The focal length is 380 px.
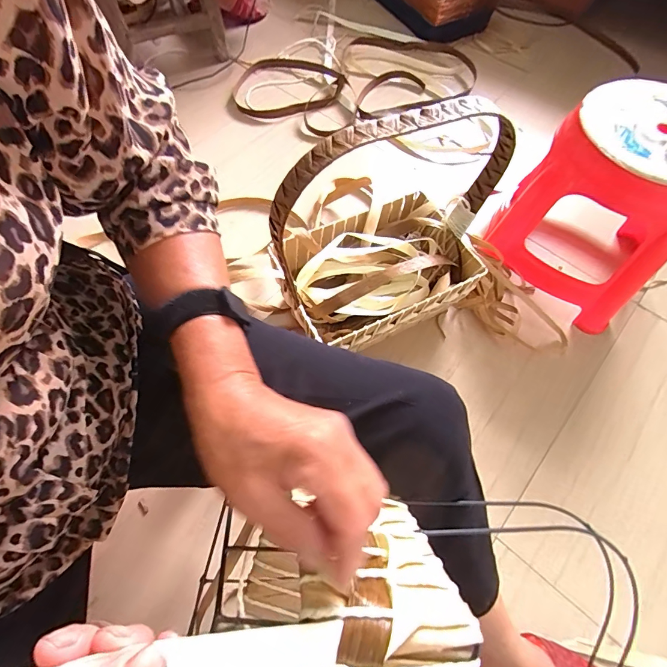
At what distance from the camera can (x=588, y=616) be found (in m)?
0.586

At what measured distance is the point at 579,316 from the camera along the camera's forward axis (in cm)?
79.2

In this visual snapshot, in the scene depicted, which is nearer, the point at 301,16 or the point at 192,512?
the point at 192,512

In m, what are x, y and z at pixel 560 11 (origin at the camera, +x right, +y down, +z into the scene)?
(0.819, -1.161, 1.374)

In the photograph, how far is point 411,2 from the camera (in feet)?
3.984

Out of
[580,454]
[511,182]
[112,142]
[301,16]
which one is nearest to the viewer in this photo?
[112,142]

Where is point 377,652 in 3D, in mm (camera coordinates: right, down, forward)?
(24, 171, 204)

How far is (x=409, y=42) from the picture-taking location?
1258 millimetres

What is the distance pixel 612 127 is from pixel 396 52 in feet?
2.781

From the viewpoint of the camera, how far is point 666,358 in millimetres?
810

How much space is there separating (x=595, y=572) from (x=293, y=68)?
1415 mm

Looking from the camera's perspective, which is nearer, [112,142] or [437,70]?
[112,142]

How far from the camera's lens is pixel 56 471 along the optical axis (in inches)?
10.27

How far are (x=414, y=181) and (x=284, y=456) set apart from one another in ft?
3.327

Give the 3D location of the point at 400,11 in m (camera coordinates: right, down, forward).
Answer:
(0.222, -1.067, 1.264)

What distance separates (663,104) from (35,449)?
0.972m

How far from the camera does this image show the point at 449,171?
103.5 centimetres

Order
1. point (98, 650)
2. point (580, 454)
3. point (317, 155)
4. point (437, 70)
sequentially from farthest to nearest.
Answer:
1. point (437, 70)
2. point (580, 454)
3. point (317, 155)
4. point (98, 650)

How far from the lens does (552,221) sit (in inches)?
36.91

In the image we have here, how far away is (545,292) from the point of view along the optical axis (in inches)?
31.35

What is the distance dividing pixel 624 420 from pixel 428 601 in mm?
729

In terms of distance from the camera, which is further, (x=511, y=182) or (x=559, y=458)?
(x=511, y=182)

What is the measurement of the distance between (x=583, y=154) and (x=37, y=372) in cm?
77.3
